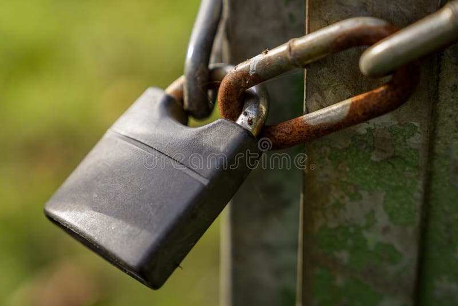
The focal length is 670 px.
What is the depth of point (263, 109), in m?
0.235
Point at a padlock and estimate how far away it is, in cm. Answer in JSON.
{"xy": [156, 184], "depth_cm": 23.5}
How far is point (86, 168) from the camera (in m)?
0.262
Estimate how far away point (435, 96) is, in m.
0.217
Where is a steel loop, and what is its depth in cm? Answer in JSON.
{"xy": [306, 57], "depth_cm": 20.7}
